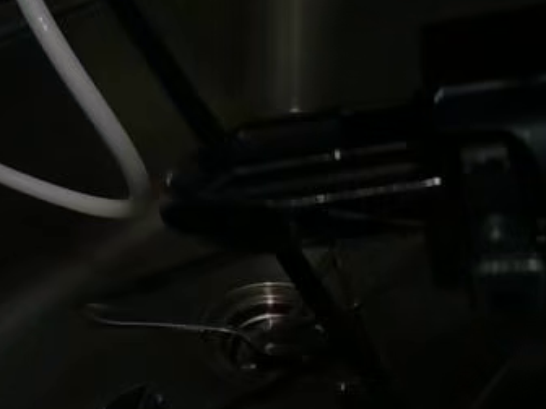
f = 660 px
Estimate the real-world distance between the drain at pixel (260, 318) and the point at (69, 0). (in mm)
Roughly 263 millimeters in a straight line.
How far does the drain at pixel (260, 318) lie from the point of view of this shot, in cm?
That's 49.5 centimeters.
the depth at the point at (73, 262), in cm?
It's 50.2 centimeters away.
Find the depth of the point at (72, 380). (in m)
It's 0.437 meters away.
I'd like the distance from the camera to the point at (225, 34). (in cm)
Around 56.2 centimeters.
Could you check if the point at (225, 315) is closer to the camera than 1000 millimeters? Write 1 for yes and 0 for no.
1
